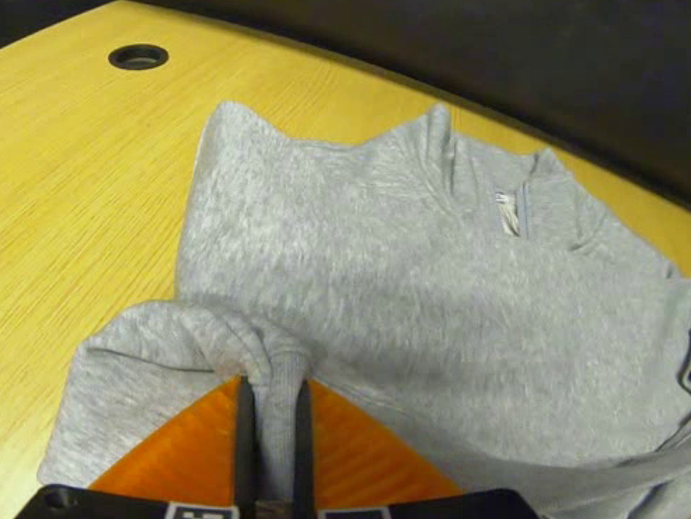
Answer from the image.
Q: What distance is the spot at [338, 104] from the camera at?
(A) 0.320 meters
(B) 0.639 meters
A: A
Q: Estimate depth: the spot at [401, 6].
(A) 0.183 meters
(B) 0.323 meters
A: B
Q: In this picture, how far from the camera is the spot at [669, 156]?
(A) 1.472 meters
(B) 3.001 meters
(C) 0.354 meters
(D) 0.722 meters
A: C
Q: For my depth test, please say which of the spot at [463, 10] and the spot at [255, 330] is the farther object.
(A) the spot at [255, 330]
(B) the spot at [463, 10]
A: B
